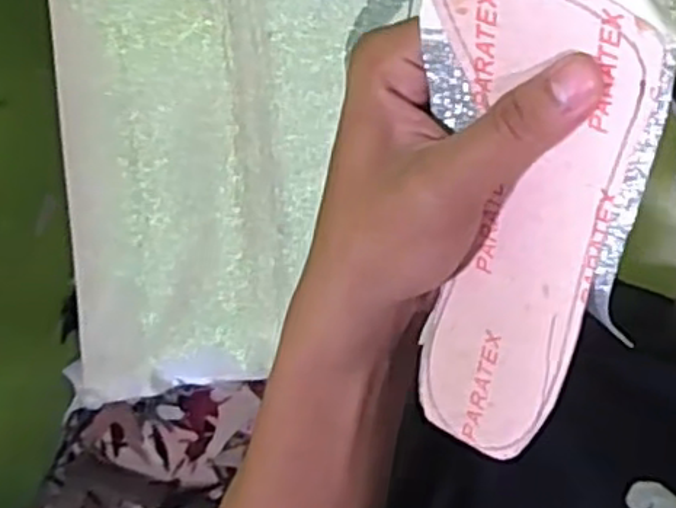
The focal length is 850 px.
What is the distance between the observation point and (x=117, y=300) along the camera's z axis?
2.521ft

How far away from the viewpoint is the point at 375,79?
0.910 ft

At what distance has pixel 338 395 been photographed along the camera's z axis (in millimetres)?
317

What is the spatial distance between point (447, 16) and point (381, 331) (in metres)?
0.11

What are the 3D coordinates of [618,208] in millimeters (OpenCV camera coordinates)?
(87, -14, 252)

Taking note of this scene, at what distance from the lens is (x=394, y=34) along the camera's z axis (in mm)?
274

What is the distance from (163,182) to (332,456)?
459mm

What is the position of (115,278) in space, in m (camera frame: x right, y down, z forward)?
(-0.170, 0.016, 0.764)

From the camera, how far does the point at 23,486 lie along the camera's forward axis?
1630mm

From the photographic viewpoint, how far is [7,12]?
1.11 metres

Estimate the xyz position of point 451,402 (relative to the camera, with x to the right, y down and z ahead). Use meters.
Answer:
(0.041, 0.050, 0.297)

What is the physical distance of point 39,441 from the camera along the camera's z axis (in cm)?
160.8

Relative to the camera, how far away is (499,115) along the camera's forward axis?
244 millimetres

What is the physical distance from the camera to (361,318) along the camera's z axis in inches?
11.71
